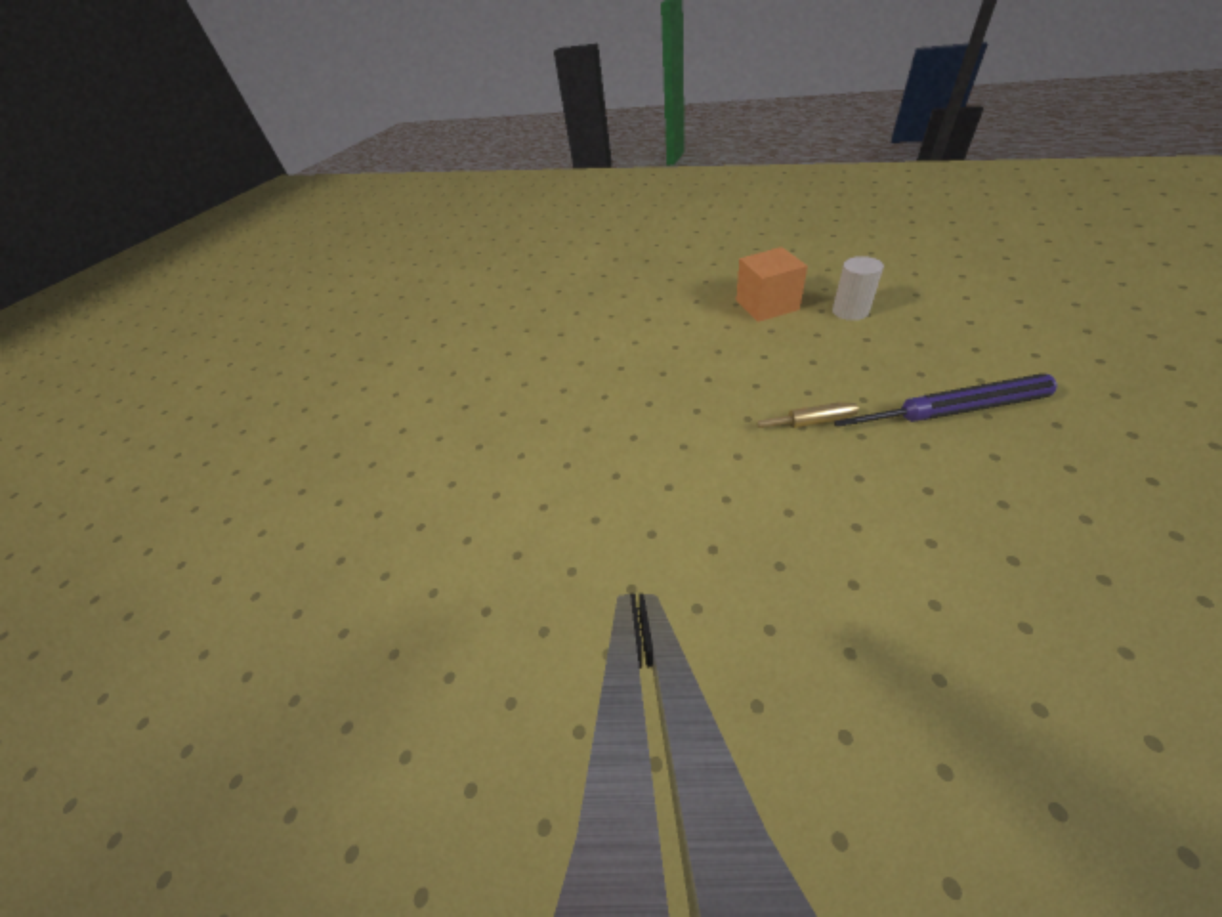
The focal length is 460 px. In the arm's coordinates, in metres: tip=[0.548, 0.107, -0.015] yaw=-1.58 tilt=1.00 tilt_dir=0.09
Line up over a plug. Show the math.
Plug: pixel (812, 415)
Where the gripper would land, going straight down: (652, 678)
Error right in the image ≈ 0.092 m
Error up in the image ≈ 0.122 m
Image right, in the arm's axes = (cos(yaw), sin(yaw)) = (cos(-1.58), sin(-1.58)) = (-0.009, -1.000)
Image up, in the arm's axes = (-sin(yaw), cos(yaw)) = (1.000, -0.009)
Move = error right * image right + error up * image up = 0.092 * (-0.009, -1.000) + 0.122 * (1.000, -0.009) = (0.121, -0.093) m
New position = tip + move = (0.548, 0.107) + (0.121, -0.093) = (0.669, 0.014) m
Distance to move = sqrt(0.121^2 + (-0.093)^2) = 0.153 m
Lined up to begin with (within 0.02 m)? 0.153 >= 0.02, so no
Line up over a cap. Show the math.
Cap: pixel (858, 287)
Where the gripper would land, going straight down: (652, 678)
Error right in the image ≈ 0.144 m
Error up in the image ≈ 0.213 m
Image right, in the arm's axes = (cos(yaw), sin(yaw)) = (cos(-1.58), sin(-1.58)) = (-0.009, -1.000)
Image up, in the arm's axes = (-sin(yaw), cos(yaw)) = (1.000, -0.009)
Move = error right * image right + error up * image up = 0.144 * (-0.009, -1.000) + 0.213 * (1.000, -0.009) = (0.212, -0.146) m
New position = tip + move = (0.548, 0.107) + (0.212, -0.146) = (0.760, -0.039) m
Distance to move = sqrt(0.212^2 + (-0.146)^2) = 0.257 m
Lined up to begin with (within 0.02 m)? 0.257 >= 0.02, so no
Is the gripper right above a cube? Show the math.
Cube: pixel (770, 283)
Where the gripper would land, going straight down: (652, 678)
Error right in the image ≈ 0.093 m
Error up in the image ≈ 0.225 m
Image right, in the arm's axes = (cos(yaw), sin(yaw)) = (cos(-1.58), sin(-1.58)) = (-0.009, -1.000)
Image up, in the arm's axes = (-sin(yaw), cos(yaw)) = (1.000, -0.009)
Move = error right * image right + error up * image up = 0.093 * (-0.009, -1.000) + 0.225 * (1.000, -0.009) = (0.224, -0.095) m
New position = tip + move = (0.548, 0.107) + (0.224, -0.095) = (0.772, 0.012) m
Distance to move = sqrt(0.224^2 + (-0.095)^2) = 0.243 m
Lined up (within 0.02 m)? 0.243 >= 0.02, so no
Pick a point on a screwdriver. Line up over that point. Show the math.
Screwdriver: pixel (967, 400)
Where the gripper would land, going straight down: (652, 678)
Error right in the image ≈ 0.165 m
Error up in the image ≈ 0.119 m
Image right, in the arm's axes = (cos(yaw), sin(yaw)) = (cos(-1.58), sin(-1.58)) = (-0.009, -1.000)
Image up, in the arm's axes = (-sin(yaw), cos(yaw)) = (1.000, -0.009)
Move = error right * image right + error up * image up = 0.165 * (-0.009, -1.000) + 0.119 * (1.000, -0.009) = (0.118, -0.166) m
New position = tip + move = (0.548, 0.107) + (0.118, -0.166) = (0.666, -0.059) m
Distance to move = sqrt(0.118^2 + (-0.166)^2) = 0.204 m
Lined up to begin with (within 0.02 m)? 0.204 >= 0.02, so no
